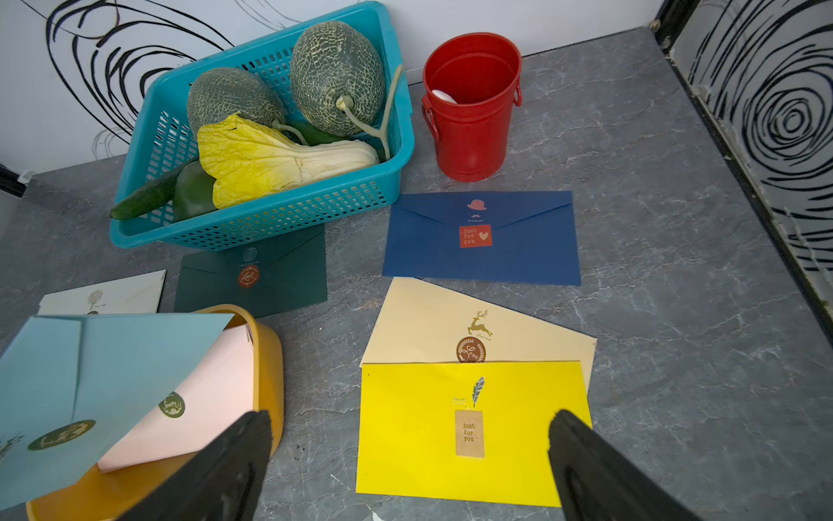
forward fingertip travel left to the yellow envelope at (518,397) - 13.6 centimetres
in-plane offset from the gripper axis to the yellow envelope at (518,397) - right 10.6 centimetres and down 15.2 centimetres
